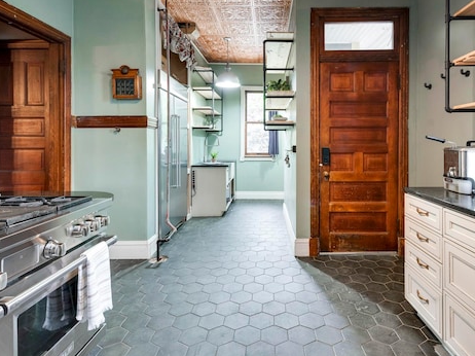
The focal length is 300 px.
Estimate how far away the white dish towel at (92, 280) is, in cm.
127.5
